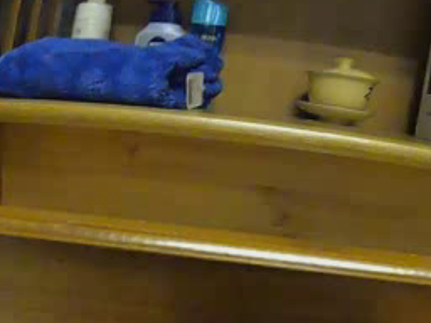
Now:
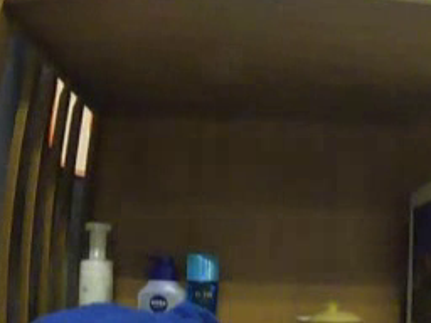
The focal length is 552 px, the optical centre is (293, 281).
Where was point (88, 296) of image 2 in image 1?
[81, 34]
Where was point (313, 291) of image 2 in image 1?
[327, 51]
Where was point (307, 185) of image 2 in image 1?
out of view
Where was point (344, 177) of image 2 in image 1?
out of view
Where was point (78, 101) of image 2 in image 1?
out of view
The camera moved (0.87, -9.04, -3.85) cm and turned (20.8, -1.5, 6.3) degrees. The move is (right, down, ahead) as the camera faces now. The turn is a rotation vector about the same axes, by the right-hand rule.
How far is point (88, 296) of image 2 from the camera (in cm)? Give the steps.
Match in image 1: (81, 34)
Lens distortion: too large to triangulate
Depth ≈ 70.9 cm
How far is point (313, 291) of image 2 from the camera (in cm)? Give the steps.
Match in image 1: (327, 51)
Lens distortion: too large to triangulate
Depth ≈ 77.5 cm
